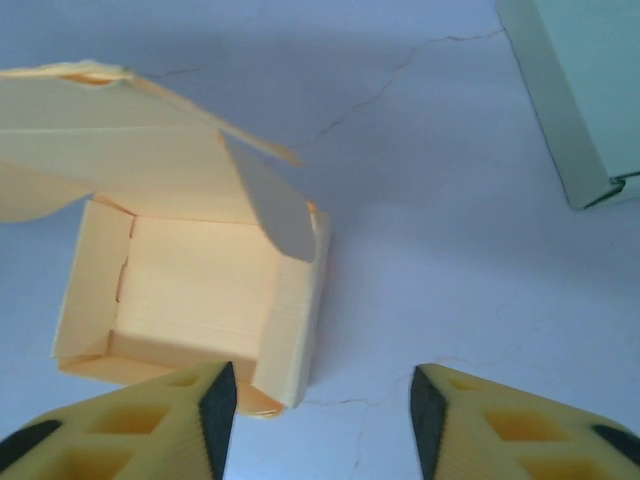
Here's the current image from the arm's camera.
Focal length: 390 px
Turn this picture through a half turn: is the paper box at (x=198, y=264) then on the right or left of it?
a. right
b. left
a. right

Which thirds line could the slanted lid at (x=87, y=127) reach without crossing the centre of the frame: left or right?
a. right
b. left
b. left

